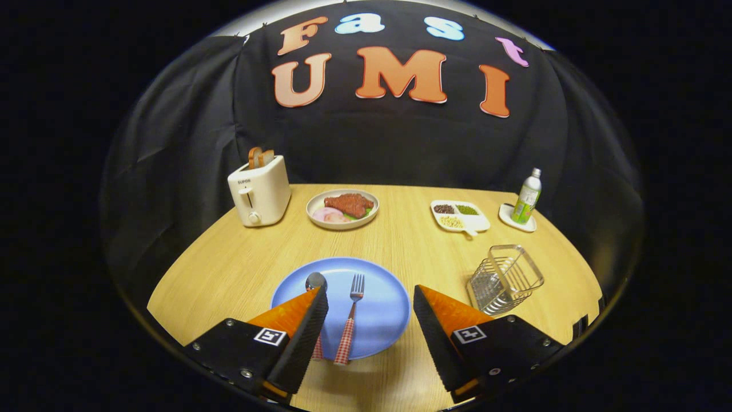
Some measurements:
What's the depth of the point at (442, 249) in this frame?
That's 37.9 centimetres.
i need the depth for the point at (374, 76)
About 52.5 centimetres.
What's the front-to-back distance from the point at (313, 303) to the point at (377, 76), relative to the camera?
Roughly 40.9 centimetres farther from the camera.
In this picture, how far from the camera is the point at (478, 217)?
Approximately 46.7 centimetres.
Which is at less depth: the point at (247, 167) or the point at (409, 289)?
Going with the point at (409, 289).
